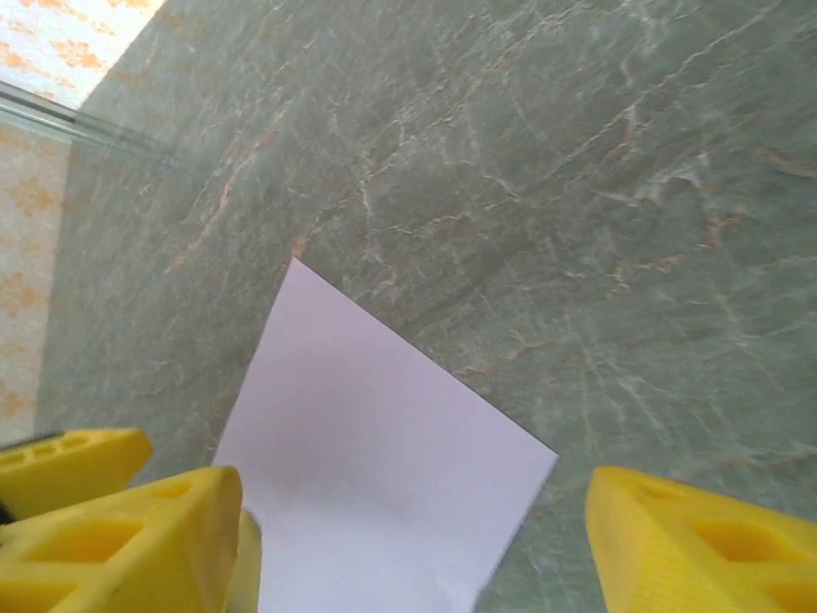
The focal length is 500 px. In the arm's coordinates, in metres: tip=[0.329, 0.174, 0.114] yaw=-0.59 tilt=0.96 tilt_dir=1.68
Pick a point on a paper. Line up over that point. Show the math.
Paper: pixel (392, 485)
Going straight down, the gripper lands at: (617, 457)
Error right in the image ≈ -0.101 m
Error up in the image ≈ -0.017 m
Image right, in the arm's axes = (cos(yaw), sin(yaw)) = (cos(-0.59), sin(-0.59)) = (0.831, -0.556)
Image up, in the arm's axes = (-sin(yaw), cos(yaw)) = (0.556, 0.831)
Move = error right × image right + error up × image up = -0.101 × (0.831, -0.556) + (-0.017) × (0.556, 0.831) = (-0.093, 0.042) m
Goal = tip + move = (0.329, 0.174) + (-0.093, 0.042) = (0.236, 0.216) m
Distance to move = √((-0.093)² + 0.042²) = 0.102 m
Lined up to begin with (within 0.02 m)? 0.102 ≥ 0.02, so no
